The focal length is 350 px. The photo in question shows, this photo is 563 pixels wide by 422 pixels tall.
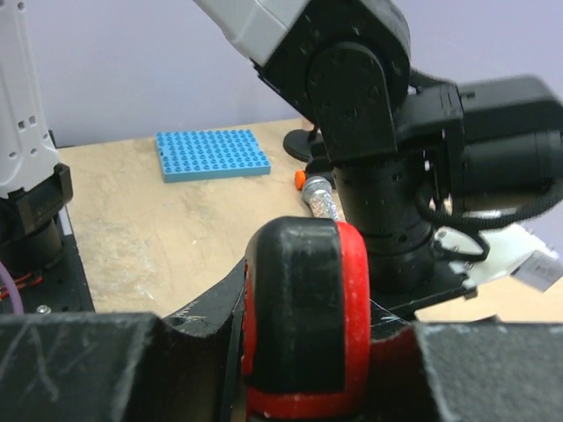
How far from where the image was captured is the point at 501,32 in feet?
2.052

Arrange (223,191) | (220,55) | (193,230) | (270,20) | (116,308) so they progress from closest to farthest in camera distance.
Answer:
(270,20) < (116,308) < (193,230) < (223,191) < (220,55)

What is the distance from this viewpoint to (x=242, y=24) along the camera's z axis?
15.8 cm

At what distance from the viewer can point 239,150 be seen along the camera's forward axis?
65.5 cm

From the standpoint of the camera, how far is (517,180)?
0.175 m

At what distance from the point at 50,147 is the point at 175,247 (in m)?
0.207

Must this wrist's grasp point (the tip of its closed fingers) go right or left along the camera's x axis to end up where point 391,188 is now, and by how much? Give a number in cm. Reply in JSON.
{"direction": "right", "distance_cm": 6.1}

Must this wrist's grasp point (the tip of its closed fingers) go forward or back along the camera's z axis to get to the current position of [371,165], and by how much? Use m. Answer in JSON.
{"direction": "forward", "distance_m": 0.045}

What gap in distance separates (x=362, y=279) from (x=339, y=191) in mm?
166

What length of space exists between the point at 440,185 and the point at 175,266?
367 mm

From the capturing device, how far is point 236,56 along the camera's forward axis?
0.700 meters

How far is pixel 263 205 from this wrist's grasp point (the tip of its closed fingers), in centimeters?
44.0

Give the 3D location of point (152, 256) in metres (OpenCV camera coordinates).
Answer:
(-0.184, 0.054, 0.467)

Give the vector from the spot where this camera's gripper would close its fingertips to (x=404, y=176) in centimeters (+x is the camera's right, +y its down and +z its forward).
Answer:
(6.8, -4.1, 4.8)

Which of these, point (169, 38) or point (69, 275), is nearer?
point (69, 275)

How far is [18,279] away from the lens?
38.7 centimetres

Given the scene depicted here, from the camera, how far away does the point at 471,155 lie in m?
0.180

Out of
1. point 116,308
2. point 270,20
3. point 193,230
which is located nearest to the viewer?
point 270,20

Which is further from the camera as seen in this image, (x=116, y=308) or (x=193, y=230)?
(x=193, y=230)

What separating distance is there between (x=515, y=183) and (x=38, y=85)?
0.350m

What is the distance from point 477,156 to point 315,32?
104mm

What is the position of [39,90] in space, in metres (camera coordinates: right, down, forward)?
(-0.207, -0.104, 0.284)

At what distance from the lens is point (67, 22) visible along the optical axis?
524 millimetres

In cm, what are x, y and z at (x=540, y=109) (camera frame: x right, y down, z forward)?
(12.1, -5.1, 16.4)

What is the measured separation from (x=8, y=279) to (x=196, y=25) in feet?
1.661

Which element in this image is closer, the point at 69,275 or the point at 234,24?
the point at 234,24

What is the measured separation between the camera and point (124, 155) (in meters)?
0.611
